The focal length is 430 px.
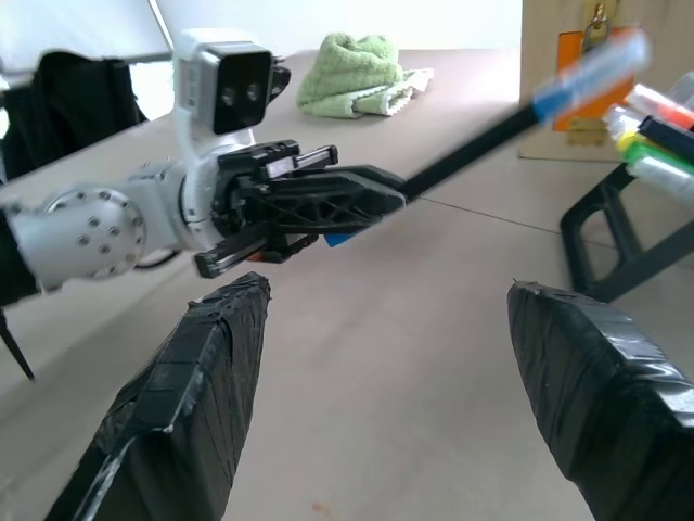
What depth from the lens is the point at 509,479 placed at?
0.177m

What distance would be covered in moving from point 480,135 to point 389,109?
0.343 m

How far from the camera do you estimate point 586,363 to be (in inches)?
2.64

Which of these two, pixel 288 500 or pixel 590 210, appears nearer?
pixel 288 500

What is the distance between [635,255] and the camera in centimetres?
21.6

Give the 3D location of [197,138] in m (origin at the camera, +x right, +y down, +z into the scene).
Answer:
(-0.075, -0.064, 0.223)

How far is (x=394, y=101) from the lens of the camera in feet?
1.635

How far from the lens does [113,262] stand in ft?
0.846

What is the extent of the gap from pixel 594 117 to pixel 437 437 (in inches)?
10.56

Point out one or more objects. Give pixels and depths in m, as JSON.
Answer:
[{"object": "blue-capped pen", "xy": [478, 137], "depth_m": 0.175}]

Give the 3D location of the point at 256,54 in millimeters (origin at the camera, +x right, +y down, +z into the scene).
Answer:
(-42, -102, 210)

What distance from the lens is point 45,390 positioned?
27.5 cm

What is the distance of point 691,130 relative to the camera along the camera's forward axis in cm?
19.2

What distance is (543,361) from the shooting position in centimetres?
8.1

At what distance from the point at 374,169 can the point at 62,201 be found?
182 millimetres

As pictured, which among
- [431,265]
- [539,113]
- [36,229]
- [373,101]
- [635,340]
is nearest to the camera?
[635,340]

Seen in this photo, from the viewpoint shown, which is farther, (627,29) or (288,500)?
(627,29)

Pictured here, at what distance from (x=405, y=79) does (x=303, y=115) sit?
0.145m
